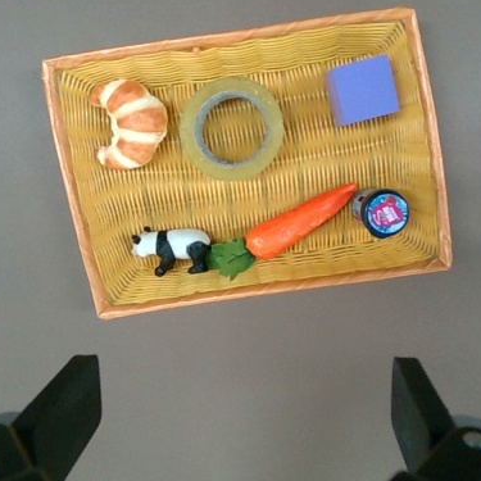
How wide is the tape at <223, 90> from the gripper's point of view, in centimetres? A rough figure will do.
Side to side, the width of the tape at <223, 90> is about 11 centimetres.

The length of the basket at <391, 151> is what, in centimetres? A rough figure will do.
The longest measurement of the basket at <391, 151> is around 40 centimetres.

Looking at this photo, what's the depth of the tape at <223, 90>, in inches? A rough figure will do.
From the lens, the tape at <223, 90> is about 21 inches away.

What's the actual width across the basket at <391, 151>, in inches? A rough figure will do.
The basket at <391, 151> has a width of 11 inches.

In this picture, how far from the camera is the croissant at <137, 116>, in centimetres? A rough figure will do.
Looking through the camera, the croissant at <137, 116> is about 53 centimetres away.

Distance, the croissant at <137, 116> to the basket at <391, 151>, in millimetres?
distance from the croissant at <137, 116> to the basket at <391, 151> is roughly 289 millimetres

